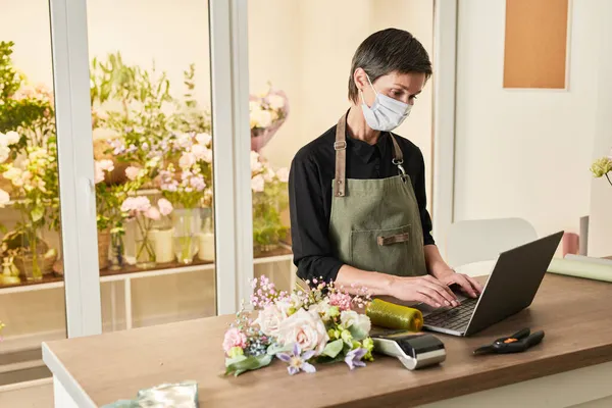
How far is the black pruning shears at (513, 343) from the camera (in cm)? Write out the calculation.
Edges: (476, 355), (543, 330)
Physical span parallel to the image plane ≈ 15.0 cm
Span in the image = sqrt((543 - 476)^2 + (355 - 330)^2) = 72 px
Focal length ≈ 770 px
Depth = focal length * physical span / span in the image = 770 * 15.0 / 72 = 160.4 cm
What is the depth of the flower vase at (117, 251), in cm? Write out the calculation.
Edges: (115, 232), (118, 270)
Physical span parallel to the image plane ≈ 16.8 cm
Span in the image = sqrt((118 - 115)^2 + (270 - 232)^2) = 38 px
Depth = focal length * physical span / span in the image = 770 * 16.8 / 38 = 340.4 cm
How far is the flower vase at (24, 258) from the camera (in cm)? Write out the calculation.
Edges: (24, 230), (24, 280)
Physical span parallel to the image plane ≈ 21.2 cm
Span in the image = 280 - 230 = 50 px
Depth = focal length * physical span / span in the image = 770 * 21.2 / 50 = 326.5 cm
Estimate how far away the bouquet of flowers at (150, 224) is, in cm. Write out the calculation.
Edges: (145, 195), (145, 262)
Physical span parallel to the image plane ≈ 30.2 cm
Span in the image = 262 - 195 = 67 px
Depth = focal length * physical span / span in the image = 770 * 30.2 / 67 = 347.1 cm
